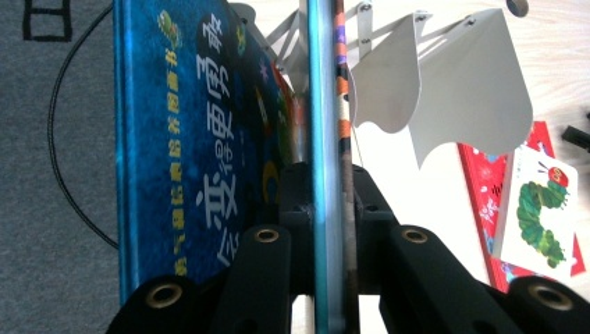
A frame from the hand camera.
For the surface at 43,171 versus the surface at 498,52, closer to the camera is the surface at 498,52.
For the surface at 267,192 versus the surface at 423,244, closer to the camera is the surface at 423,244.
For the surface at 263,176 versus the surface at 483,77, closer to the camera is the surface at 263,176.
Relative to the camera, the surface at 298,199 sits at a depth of 8.7 cm.
